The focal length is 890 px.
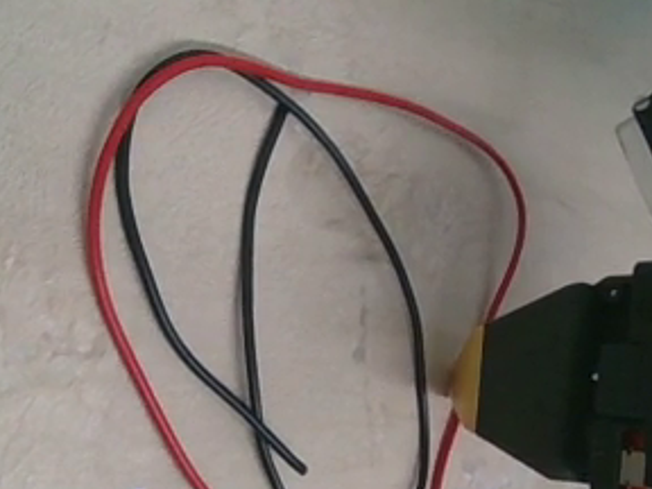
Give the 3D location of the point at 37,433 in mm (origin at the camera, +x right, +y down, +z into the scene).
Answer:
(-69, 45, 207)

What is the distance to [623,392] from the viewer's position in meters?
0.244

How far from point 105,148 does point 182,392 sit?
6.9cm

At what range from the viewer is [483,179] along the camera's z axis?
1.124 feet

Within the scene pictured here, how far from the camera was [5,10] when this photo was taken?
203 millimetres

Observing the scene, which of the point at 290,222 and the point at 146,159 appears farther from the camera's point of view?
the point at 290,222

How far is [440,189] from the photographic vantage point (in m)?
0.322

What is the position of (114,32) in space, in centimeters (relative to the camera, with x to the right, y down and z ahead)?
(-5.4, -5.3, 22.4)

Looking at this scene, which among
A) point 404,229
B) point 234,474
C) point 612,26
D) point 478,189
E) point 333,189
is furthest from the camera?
point 612,26

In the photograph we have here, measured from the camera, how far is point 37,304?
208 mm

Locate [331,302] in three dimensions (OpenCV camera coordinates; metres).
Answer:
(0.002, 0.019, 0.281)

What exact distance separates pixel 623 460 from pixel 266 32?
15.7 cm

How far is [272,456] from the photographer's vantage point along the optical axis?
10.35 inches

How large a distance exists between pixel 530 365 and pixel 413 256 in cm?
5.9

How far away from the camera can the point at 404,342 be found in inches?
12.12

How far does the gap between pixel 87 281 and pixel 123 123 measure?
0.134ft

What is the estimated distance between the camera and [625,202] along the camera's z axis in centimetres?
42.8

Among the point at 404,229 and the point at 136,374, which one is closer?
the point at 136,374

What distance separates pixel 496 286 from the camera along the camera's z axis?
0.349 metres

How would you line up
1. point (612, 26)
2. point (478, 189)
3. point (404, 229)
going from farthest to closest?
point (612, 26)
point (478, 189)
point (404, 229)

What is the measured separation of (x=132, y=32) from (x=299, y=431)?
12.7 centimetres

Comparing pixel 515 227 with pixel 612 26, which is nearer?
pixel 515 227

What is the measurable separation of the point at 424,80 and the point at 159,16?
11.3 centimetres
